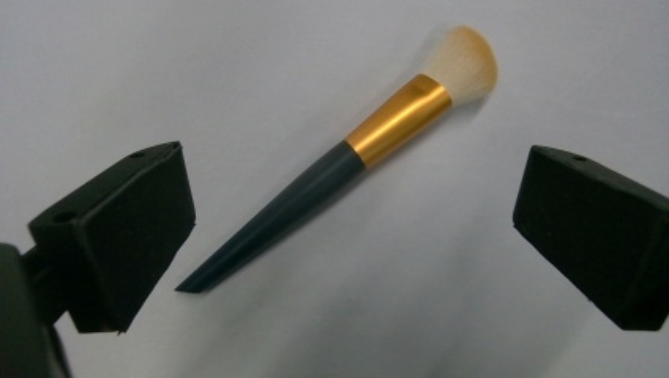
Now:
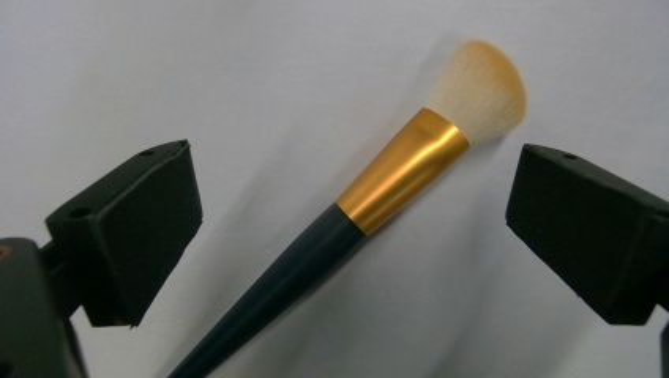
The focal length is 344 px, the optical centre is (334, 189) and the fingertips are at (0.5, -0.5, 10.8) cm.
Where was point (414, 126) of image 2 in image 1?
[410, 86]
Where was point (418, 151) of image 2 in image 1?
[413, 103]
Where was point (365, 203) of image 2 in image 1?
[369, 139]
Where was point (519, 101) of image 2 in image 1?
[491, 68]
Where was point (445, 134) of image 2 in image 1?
[434, 91]
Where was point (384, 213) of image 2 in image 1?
[383, 149]
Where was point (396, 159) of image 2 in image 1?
[395, 108]
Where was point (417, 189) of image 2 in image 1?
[412, 131]
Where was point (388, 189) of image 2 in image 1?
[388, 130]
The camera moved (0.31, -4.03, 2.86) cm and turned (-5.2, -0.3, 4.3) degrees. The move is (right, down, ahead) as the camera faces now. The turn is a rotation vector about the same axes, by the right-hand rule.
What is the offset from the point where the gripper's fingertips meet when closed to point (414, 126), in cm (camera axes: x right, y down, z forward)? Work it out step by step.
Match in image 1: (410, 86)
Lens distortion: small
Without the rotation = (410, 86) rotated by (5.2, 0.3, -4.3) degrees = (405, 45)
Parallax in y = 45 − 126 = -81 px
Pixels from centre = 45 − 189 = -144 px
Depth = (focal length × move down − pixels from centre × move ahead) / parallax = (344 × (-4.03) − (-144) × 2.86) / (-81) = (-1386.32 − (-411.84)) / (-81) = -974.48 / (-81) = 12.0 cm
Right of the camera = (x − centre x) × depth / focal length = (414 − 334) × 12.0 / 344 = 2.8 cm
Down from the camera = (y − centre y) × depth / focal length = (126 − 189) × 12.0 / 344 = -2.2 cm
From the fingertips = (right, down, depth) − fingertips = (2.8, -2.2, 12.0) − (0.5, -0.5, 10.8) = (2.3, -1.7, 1.2) cm
Would the fingertips close on that exact spot? no
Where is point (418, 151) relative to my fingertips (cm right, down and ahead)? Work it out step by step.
Match in image 1: (413, 103)
Lens distortion: small
Without the rotation = (413, 103) rotated by (5.2, 0.3, -4.3) degrees = (409, 63)
Parallax in y = 63 − 151 = -88 px
Pixels from centre = 63 − 189 = -126 px
Depth = (focal length × move down − pixels from centre × move ahead) / parallax = (344 × (-4.03) − (-126) × 2.86) / (-88) = (-1386.32 − (-360.36)) / (-88) = -1025.96 / (-88) = 11.7 cm
Right of the camera = (x − centre x) × depth / focal length = (418 − 334) × 11.7 / 344 = 2.9 cm
Down from the camera = (y − centre y) × depth / focal length = (151 − 189) × 11.7 / 344 = -1.3 cm
From the fingertips = (right, down, depth) − fingertips = (2.9, -1.3, 11.7) − (0.5, -0.5, 10.8) = (2.4, -0.8, 0.9) cm
Would the fingertips close on that exact spot? maybe
